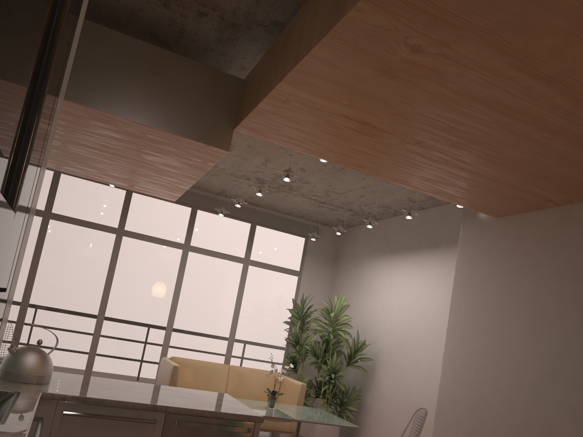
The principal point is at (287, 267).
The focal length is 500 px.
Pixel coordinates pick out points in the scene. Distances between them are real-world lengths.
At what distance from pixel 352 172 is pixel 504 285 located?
2.31 m

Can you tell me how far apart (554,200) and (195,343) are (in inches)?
221

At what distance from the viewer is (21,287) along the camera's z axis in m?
7.01

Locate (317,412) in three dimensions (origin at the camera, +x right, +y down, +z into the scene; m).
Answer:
(0.34, 1.69, 5.84)

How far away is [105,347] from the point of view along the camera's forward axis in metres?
7.40

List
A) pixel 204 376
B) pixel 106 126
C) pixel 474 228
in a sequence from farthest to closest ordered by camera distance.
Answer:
pixel 204 376 > pixel 474 228 > pixel 106 126

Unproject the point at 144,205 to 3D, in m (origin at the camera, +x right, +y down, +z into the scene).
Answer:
(-2.21, -0.96, 7.73)

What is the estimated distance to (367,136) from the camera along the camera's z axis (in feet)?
11.2

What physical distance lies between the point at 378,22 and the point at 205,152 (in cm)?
191

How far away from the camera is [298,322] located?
782cm

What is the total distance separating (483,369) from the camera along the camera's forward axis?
442 centimetres

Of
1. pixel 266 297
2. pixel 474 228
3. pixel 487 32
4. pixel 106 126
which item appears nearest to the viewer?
pixel 487 32

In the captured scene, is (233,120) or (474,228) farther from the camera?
(474,228)

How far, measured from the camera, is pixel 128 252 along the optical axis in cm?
760

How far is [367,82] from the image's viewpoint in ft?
8.88

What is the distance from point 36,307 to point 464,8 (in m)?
6.80

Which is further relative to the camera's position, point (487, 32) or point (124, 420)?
point (124, 420)

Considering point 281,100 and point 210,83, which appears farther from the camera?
point 210,83

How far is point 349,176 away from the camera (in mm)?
6114

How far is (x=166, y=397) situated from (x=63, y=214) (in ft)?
17.1

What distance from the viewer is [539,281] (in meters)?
4.08

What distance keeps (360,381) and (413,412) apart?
4.29ft

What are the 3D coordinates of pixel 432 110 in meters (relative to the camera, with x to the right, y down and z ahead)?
(0.83, -0.90, 2.87)
